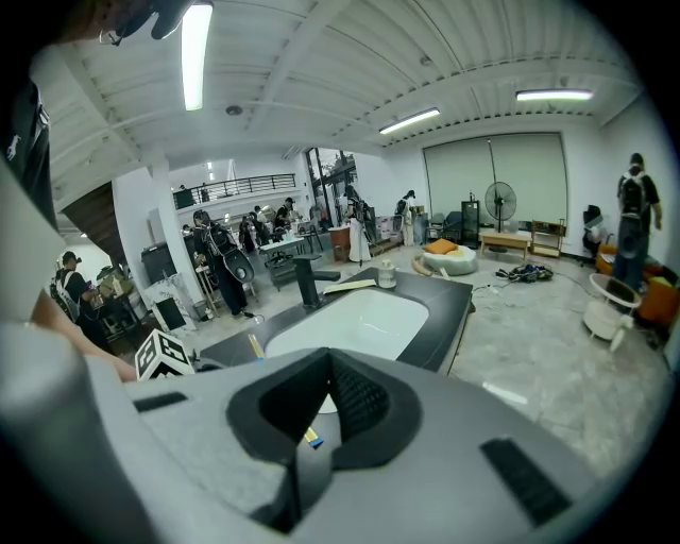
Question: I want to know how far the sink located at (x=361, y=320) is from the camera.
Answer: Around 1.6 feet.

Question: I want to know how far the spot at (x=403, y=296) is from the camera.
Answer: Around 1.7 feet.

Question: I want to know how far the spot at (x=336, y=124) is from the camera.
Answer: Around 8.2 feet.

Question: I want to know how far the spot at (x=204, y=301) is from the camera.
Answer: Around 6.8 feet.

